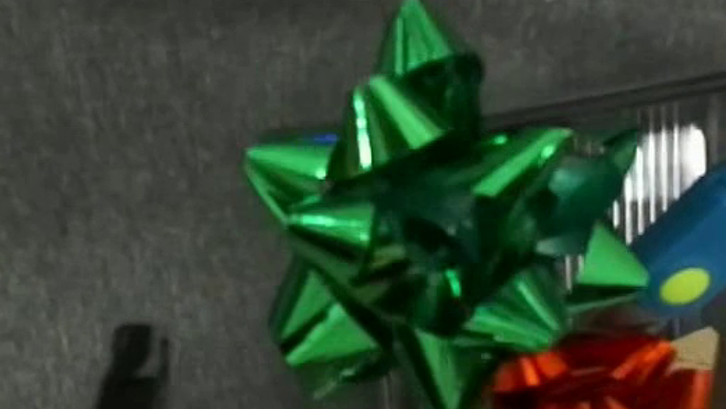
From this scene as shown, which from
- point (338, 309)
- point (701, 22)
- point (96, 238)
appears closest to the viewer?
point (338, 309)

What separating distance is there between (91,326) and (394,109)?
0.10 metres

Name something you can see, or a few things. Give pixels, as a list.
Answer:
- clear tray [648, 93]

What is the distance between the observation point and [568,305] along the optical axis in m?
0.17

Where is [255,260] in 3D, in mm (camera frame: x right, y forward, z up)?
(-25, 233, -13)

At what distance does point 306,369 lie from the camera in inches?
6.53

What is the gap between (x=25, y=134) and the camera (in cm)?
21.1

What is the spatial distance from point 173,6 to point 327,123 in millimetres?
43

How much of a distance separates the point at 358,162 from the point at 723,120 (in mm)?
125

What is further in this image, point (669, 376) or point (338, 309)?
point (669, 376)

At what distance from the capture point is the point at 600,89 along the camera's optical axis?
0.25 meters

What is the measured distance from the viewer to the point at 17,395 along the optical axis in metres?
0.23

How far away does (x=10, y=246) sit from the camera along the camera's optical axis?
216 millimetres

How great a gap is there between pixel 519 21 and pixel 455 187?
8.9cm

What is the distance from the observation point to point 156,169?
22.2 centimetres

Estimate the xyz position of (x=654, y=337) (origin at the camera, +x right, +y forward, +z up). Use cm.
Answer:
(5.7, 20.8, -2.7)

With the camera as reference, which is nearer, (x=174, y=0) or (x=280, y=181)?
(x=280, y=181)

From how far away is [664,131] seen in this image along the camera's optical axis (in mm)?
246
